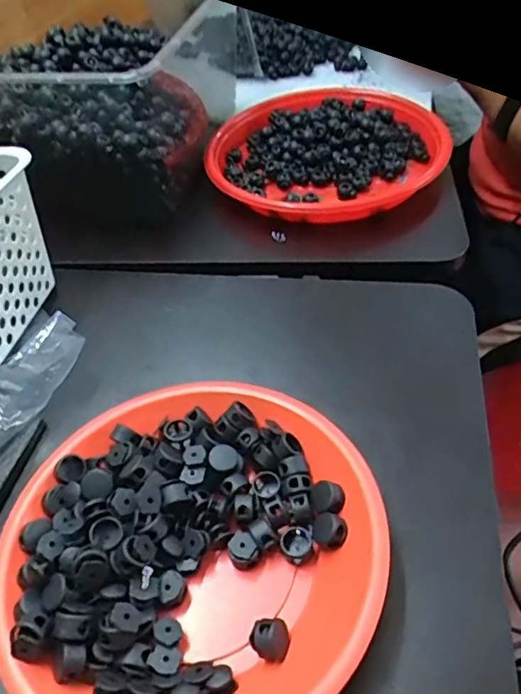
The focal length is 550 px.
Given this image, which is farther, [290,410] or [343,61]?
[343,61]

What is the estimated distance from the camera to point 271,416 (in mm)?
333

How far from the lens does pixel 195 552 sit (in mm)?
285

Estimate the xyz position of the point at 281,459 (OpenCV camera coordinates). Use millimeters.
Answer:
(12, 64, 310)

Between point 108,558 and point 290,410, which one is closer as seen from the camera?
point 108,558

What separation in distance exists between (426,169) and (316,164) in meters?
0.106

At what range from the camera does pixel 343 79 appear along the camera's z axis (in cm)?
66.5

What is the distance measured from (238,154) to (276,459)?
37.0 cm

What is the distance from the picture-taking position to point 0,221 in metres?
0.380

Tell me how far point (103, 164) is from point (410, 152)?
0.301m

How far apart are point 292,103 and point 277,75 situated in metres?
0.160

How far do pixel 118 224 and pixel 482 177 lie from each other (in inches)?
16.56

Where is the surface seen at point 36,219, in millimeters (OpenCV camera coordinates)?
(-173, -99, 423)

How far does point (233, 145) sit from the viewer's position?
56.8 cm

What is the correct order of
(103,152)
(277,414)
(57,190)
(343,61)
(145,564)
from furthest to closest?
1. (343,61)
2. (57,190)
3. (103,152)
4. (277,414)
5. (145,564)

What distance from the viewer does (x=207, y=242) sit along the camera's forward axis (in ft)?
1.731

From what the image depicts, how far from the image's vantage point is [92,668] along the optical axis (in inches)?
9.72

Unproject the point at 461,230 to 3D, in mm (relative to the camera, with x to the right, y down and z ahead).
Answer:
(168, -97, 456)

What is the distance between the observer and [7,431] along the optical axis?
352 mm

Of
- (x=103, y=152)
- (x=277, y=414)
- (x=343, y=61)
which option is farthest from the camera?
(x=343, y=61)

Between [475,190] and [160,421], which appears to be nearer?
[160,421]

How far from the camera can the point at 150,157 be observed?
47.1 cm

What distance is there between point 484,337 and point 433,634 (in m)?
0.522
